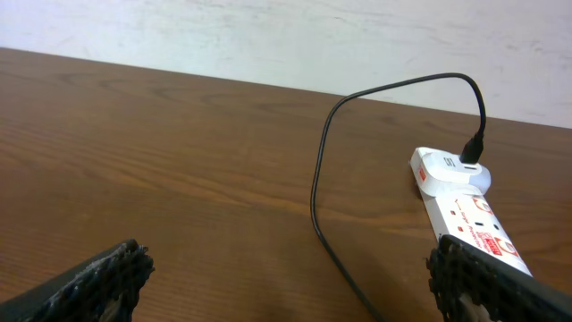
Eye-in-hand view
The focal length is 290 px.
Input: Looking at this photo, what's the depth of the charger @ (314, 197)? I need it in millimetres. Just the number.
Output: 331
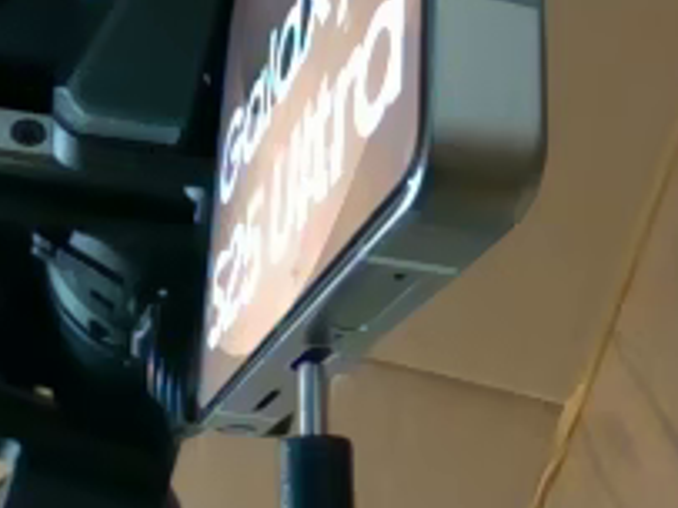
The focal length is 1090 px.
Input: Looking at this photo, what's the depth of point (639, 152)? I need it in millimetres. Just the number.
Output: 740
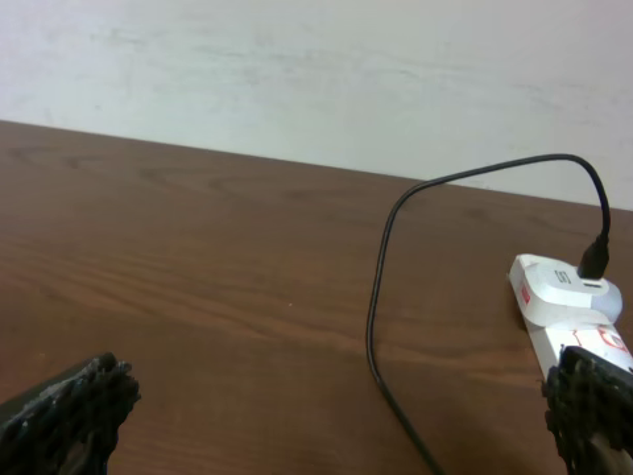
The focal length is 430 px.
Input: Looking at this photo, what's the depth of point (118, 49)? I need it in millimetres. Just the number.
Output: 595
